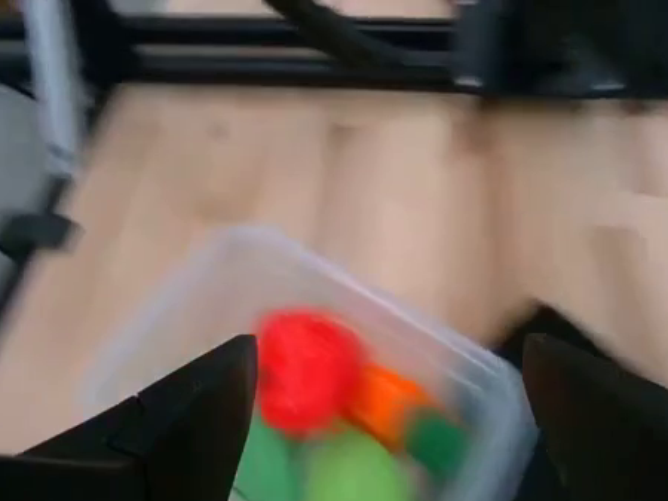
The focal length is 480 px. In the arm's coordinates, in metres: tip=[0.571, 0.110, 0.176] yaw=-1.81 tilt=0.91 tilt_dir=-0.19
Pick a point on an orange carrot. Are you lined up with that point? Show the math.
Orange carrot: at (386, 400)
Going straight down, the gripper lands at: (395, 460)
Error right in the image ~ -0.003 m
Error up in the image ~ 0.027 m
Image right, in the arm's axes = (cos(yaw), sin(yaw)) = (cos(-1.81), sin(-1.81)) = (-0.237, -0.972)
Image up, in the arm's axes = (-sin(yaw), cos(yaw)) = (0.972, -0.237)
Move = error right * image right + error up * image up = -0.003 * (-0.237, -0.972) + 0.027 * (0.972, -0.237) = (0.027, -0.003) m
Target = tip + move = (0.571, 0.110) + (0.027, -0.003) = (0.598, 0.107) m
Length of the move = sqrt(0.027**2 + (-0.003)**2) = 0.027 m
Lined up (within 0.02 m)? 0.027 >= 0.02, so no
